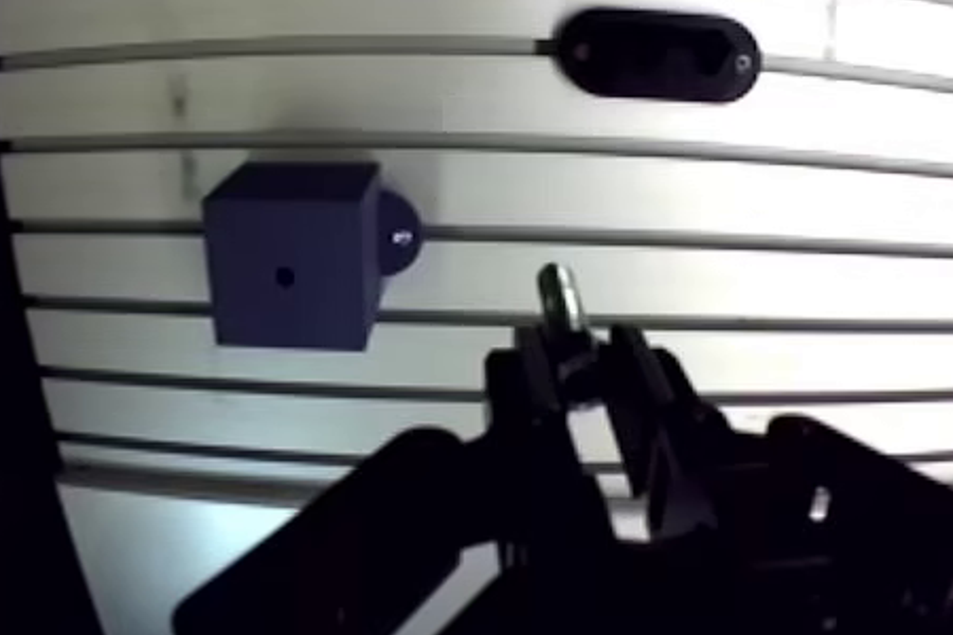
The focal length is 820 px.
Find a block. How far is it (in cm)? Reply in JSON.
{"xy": [289, 257], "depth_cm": 36.9}
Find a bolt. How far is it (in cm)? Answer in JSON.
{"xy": [560, 301], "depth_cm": 18.9}
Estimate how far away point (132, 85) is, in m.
0.41
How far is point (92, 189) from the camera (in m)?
0.43
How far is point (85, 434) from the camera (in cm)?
50.6
